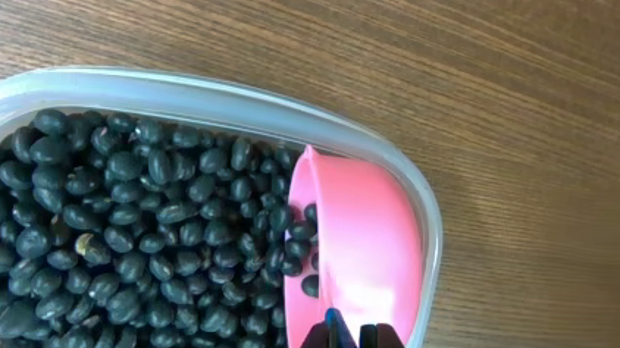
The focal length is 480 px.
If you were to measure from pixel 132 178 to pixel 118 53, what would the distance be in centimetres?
7.6

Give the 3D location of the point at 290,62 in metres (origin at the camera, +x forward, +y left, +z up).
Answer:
(0.220, 0.009, 0.051)

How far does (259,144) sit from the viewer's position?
0.167m

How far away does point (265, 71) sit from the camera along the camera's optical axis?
21.8cm

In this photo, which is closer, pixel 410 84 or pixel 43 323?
pixel 43 323

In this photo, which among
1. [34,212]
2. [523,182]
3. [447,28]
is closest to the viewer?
[34,212]

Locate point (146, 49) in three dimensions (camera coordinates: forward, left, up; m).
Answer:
(0.207, 0.068, 0.053)

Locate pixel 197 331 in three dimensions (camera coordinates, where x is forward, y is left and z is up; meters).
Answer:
(0.170, 0.039, -0.055)

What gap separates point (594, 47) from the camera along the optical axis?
0.827 feet

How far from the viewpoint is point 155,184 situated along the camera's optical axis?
0.156 metres

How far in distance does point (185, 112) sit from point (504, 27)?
177 millimetres

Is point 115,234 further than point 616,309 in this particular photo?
No

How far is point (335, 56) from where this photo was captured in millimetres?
224

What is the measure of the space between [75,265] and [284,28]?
0.129 metres

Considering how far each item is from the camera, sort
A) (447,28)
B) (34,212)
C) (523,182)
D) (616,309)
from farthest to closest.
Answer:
(616,309) → (523,182) → (447,28) → (34,212)

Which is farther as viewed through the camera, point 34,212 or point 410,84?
point 410,84

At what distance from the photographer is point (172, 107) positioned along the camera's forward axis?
0.473 feet

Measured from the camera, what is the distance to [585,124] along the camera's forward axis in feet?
0.846

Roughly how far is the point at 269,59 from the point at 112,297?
0.118 meters

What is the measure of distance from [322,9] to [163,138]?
0.343 ft

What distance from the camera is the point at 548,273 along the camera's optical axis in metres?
0.267

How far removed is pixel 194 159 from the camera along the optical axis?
0.161m

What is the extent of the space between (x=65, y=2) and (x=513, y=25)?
20.8 centimetres
